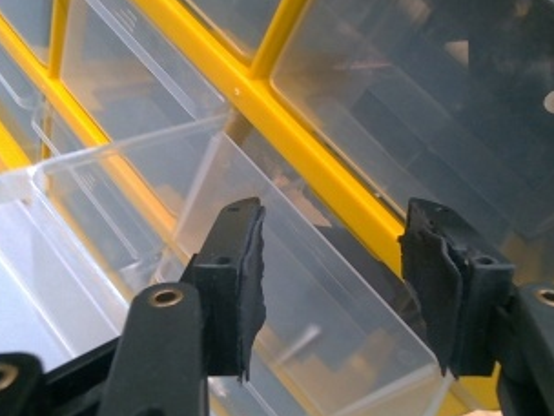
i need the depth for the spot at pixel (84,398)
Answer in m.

Roughly 0.06 meters.

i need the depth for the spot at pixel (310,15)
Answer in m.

Roughly 0.13 meters.

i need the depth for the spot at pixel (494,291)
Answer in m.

Roughly 0.07 meters.

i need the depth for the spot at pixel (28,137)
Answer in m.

Roughly 0.29 meters.

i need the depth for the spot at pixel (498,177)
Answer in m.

Roughly 0.11 meters.

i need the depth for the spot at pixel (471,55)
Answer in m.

Roughly 0.10 meters.

